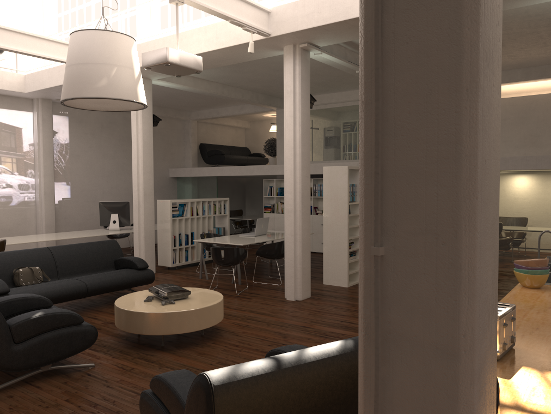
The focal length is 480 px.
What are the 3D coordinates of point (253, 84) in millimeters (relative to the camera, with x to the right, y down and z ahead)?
(-653, -3705, 14673)

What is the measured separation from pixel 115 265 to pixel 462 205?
9641 millimetres

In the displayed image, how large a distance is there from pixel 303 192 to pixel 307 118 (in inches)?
58.0

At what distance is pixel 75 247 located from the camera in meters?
9.74

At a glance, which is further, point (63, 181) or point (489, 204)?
point (63, 181)

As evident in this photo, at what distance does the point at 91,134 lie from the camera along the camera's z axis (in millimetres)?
16729

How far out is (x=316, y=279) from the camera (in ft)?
38.4

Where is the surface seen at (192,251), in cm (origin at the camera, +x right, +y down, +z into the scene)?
(-236, 127, 1370)

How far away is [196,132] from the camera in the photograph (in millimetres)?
20342

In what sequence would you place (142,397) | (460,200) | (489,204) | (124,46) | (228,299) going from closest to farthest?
(460,200)
(489,204)
(142,397)
(124,46)
(228,299)

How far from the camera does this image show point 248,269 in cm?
1320

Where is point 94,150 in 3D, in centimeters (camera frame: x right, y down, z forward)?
(-631, -197, 1684)

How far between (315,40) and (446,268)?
8.24m

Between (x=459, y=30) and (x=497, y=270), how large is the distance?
2.87ft

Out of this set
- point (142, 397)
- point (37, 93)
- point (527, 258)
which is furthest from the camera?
point (37, 93)

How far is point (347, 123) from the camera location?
1601 centimetres

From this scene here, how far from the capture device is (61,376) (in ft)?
19.1

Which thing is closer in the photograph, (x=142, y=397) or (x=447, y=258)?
(x=447, y=258)

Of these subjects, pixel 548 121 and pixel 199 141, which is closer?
pixel 548 121

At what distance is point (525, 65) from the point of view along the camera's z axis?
12422 millimetres

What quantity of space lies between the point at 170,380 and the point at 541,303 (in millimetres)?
3431

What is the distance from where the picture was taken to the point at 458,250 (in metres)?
1.53

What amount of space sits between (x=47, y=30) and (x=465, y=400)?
1682 centimetres
